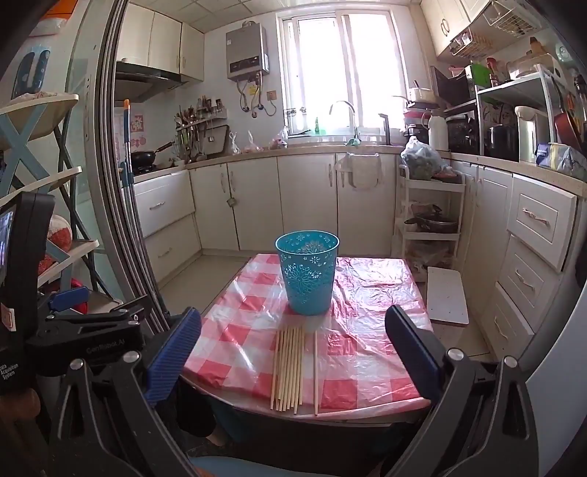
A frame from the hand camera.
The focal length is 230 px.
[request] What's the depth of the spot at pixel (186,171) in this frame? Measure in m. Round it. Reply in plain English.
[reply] The distance between the lens and the spot at pixel (186,171) is 1.5 m.
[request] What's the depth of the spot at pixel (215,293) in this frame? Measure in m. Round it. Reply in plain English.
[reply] The distance between the lens and the spot at pixel (215,293) is 1.3 m.
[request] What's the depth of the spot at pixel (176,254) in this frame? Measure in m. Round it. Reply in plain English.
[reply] The distance between the lens and the spot at pixel (176,254) is 1.5 m.
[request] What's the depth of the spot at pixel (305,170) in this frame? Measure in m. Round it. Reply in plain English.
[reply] The distance between the lens and the spot at pixel (305,170) is 1.4 m.
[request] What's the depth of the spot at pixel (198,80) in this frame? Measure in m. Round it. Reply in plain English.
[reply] The distance between the lens and the spot at pixel (198,80) is 1.6 m.
